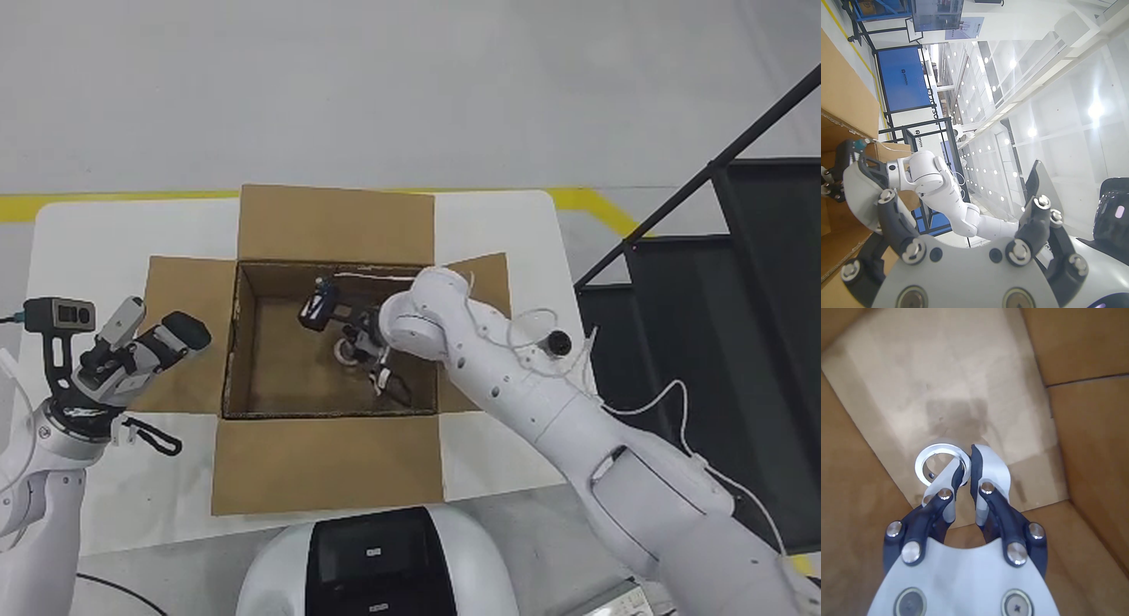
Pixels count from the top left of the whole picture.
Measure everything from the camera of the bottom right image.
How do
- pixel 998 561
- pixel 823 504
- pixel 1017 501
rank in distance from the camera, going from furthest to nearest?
pixel 1017 501
pixel 823 504
pixel 998 561

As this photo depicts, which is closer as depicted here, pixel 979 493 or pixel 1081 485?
pixel 979 493

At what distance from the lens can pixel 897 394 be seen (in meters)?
0.146

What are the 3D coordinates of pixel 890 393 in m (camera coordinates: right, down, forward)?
(-0.095, -0.076, 0.146)

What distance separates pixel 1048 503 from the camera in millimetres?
196

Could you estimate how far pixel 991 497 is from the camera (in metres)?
0.082

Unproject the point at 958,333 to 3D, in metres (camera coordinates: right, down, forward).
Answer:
(-0.016, -0.123, 0.122)

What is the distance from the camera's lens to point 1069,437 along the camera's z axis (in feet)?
0.432

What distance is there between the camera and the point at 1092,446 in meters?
0.103

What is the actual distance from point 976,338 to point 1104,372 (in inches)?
4.48

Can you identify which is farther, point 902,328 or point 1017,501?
point 1017,501

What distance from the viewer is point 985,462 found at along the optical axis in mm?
99

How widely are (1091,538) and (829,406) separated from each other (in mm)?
330

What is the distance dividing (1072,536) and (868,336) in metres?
0.309

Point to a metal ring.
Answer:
(919,464)

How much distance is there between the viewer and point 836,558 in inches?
4.13

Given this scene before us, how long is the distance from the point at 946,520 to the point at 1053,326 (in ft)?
0.472

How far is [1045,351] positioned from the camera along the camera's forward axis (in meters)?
0.105
